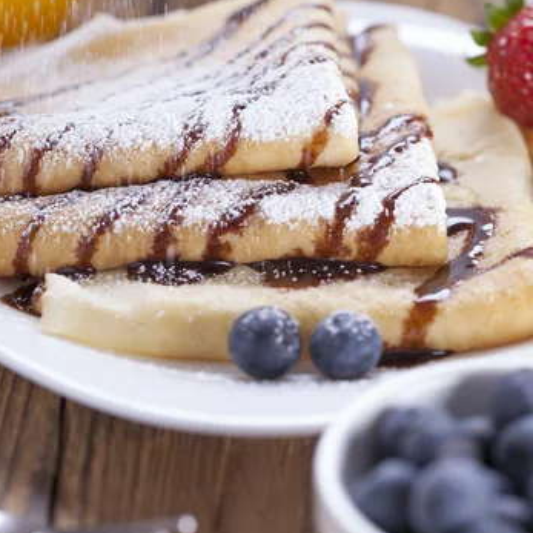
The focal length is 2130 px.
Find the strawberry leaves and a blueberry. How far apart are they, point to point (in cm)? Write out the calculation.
Strawberry leaves: at (496, 20), depth: about 51.4 cm
Blueberry: at (423, 435), depth: about 35.5 cm
Difference across the image: about 8.2 cm
Depth difference = 51.4 - 35.5 = 15.9 cm
Distance = sqrt(difference across the image^2 + depth difference^2) = sqrt(8.2^2 + 15.9^2) = 17.9 cm
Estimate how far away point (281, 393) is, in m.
0.397
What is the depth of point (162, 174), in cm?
45.6
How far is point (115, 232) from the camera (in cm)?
43.8
